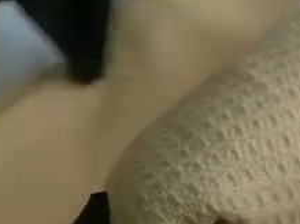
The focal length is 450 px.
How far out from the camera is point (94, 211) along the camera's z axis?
0.308ft

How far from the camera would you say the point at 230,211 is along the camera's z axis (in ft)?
0.268

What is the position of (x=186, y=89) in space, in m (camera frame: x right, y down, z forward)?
(0.014, -0.009, 0.188)

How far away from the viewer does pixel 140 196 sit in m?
0.081

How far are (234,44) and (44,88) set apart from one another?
0.082 m

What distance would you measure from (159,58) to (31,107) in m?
0.058

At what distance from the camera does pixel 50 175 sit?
16.9cm

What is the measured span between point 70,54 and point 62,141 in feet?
0.113

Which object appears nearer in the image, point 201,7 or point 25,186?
point 25,186

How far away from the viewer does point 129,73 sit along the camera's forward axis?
0.190 metres

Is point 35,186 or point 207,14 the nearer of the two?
point 35,186

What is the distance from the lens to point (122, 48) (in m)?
0.194

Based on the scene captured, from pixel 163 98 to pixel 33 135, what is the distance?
0.180 feet

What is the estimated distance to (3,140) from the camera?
173 mm

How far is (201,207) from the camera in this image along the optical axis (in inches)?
3.12

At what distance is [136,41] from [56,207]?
79 millimetres

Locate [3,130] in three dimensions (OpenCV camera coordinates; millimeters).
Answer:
(-59, 7, 174)

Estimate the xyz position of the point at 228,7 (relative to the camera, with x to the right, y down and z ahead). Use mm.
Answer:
(33, -46, 206)

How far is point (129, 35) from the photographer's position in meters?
0.197

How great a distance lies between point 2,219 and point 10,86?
5.6 centimetres
